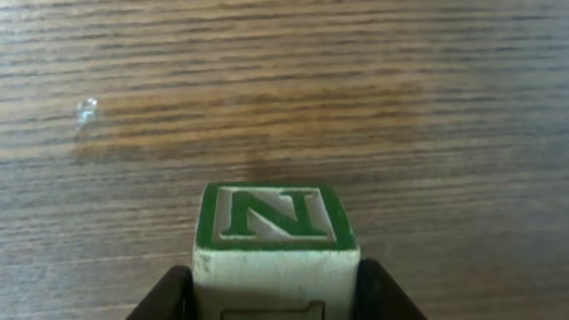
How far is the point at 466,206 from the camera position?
140mm

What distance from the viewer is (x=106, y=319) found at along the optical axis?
0.140 m

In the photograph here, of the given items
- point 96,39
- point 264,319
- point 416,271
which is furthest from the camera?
point 416,271

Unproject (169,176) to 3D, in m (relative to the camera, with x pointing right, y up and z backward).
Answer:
(-0.031, -0.004, -0.130)

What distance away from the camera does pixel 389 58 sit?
0.414 feet

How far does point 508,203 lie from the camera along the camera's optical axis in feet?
0.463

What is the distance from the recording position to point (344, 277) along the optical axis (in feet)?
0.293

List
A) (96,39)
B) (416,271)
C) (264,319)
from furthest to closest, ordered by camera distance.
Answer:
(416,271)
(96,39)
(264,319)

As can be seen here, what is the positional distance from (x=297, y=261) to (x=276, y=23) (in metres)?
0.062

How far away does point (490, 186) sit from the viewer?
0.139m

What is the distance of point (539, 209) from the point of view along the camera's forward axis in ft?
0.468

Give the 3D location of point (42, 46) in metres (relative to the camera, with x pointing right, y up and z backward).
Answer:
(-0.060, 0.028, -0.117)

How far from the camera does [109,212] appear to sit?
131 mm

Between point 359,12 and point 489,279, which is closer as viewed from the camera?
point 359,12

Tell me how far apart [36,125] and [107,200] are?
0.027 m

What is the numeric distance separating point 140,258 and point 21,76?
5.7 cm

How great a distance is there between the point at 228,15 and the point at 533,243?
0.360ft

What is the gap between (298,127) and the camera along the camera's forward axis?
12.9 cm

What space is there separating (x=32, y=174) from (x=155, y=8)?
0.180 ft

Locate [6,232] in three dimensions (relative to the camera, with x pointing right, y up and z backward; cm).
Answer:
(-7.5, -2.0, -13.0)

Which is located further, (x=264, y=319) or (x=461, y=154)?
(x=461, y=154)

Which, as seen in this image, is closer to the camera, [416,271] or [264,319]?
[264,319]
